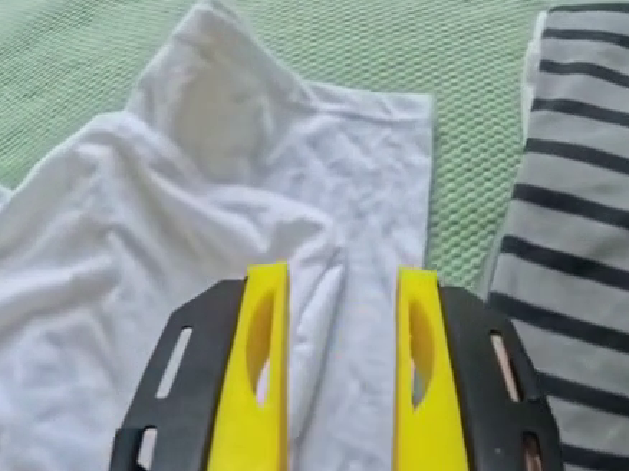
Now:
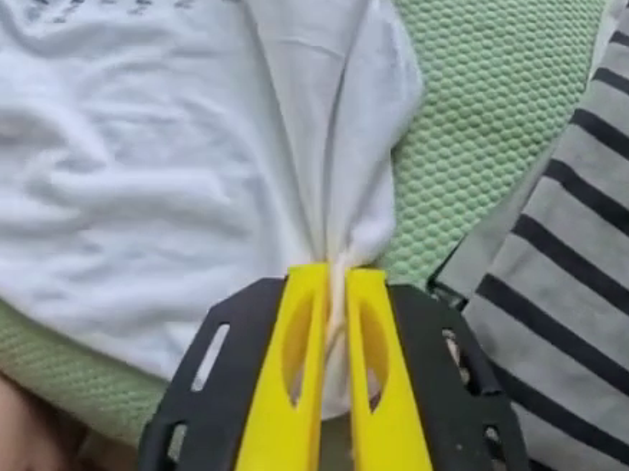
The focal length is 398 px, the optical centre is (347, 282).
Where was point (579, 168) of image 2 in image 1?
[529, 236]
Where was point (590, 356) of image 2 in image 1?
[586, 394]
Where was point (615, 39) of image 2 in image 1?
[535, 106]
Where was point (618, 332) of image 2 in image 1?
[605, 366]
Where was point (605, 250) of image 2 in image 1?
[572, 300]
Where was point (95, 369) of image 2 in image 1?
out of view
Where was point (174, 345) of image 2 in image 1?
out of view
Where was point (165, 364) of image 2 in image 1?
out of view
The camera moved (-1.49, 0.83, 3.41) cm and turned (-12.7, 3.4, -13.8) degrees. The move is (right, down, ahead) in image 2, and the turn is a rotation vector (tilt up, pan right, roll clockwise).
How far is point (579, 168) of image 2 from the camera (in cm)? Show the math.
In image 1: (529, 236)
Lens distortion: too large to triangulate
Estimated depth ~ 16.9 cm
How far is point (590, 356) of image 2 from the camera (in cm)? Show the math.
In image 1: (586, 394)
Lens distortion: too large to triangulate
Estimated depth ~ 17.0 cm
